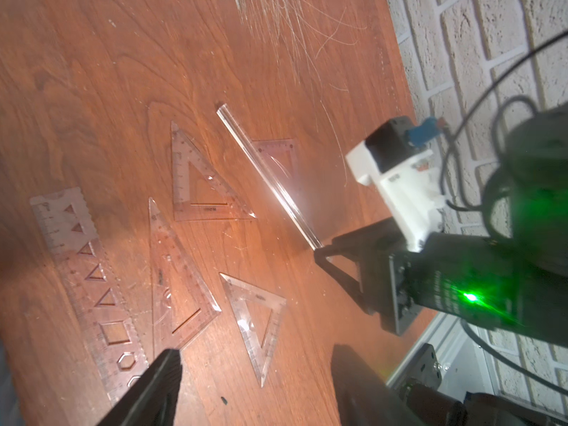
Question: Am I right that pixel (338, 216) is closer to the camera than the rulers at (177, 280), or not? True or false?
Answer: false

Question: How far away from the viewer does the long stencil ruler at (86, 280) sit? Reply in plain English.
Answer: The camera sees the long stencil ruler at (86, 280) at a depth of 16.4 centimetres.

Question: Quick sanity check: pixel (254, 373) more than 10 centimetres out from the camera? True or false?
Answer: true

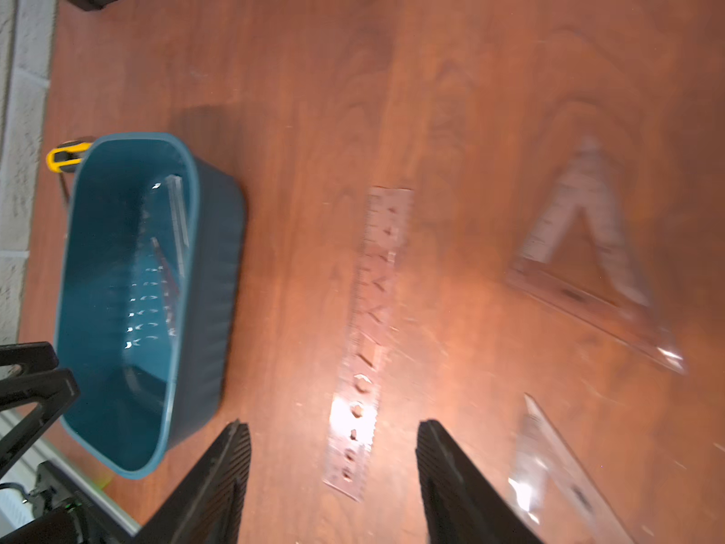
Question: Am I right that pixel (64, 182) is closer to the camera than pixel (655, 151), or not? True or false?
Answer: false

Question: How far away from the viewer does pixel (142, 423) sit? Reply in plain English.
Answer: The camera sees pixel (142, 423) at a depth of 26.7 centimetres.

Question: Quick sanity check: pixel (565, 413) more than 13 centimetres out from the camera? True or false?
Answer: true

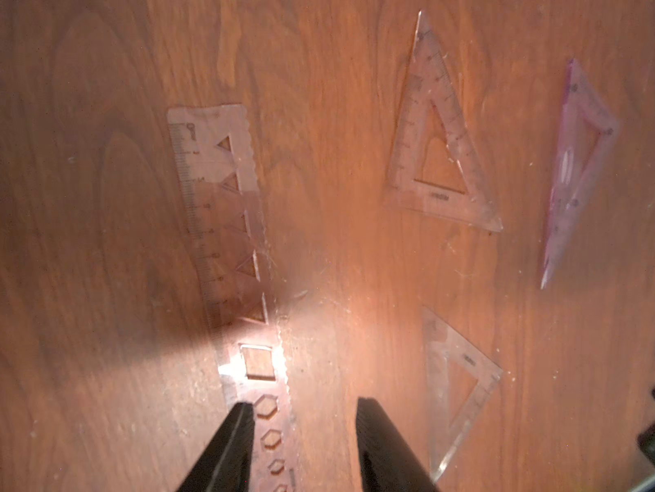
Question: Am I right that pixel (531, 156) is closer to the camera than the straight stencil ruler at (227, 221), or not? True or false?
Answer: false

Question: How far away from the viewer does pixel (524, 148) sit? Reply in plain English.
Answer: The camera sees pixel (524, 148) at a depth of 17.5 centimetres.

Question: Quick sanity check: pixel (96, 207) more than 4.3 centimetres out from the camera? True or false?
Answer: true

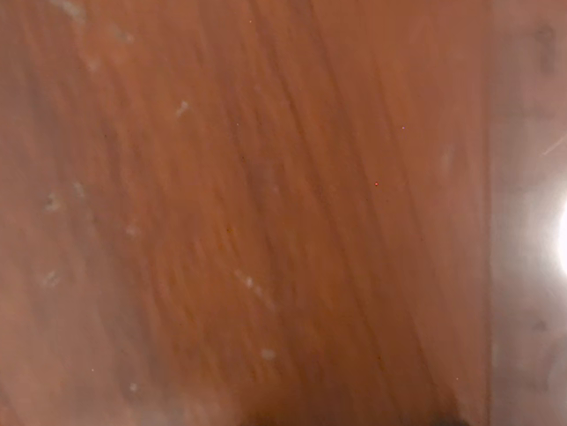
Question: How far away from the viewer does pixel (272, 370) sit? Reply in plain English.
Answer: The camera sees pixel (272, 370) at a depth of 10.4 centimetres.

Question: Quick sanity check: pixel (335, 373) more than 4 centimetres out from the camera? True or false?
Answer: true

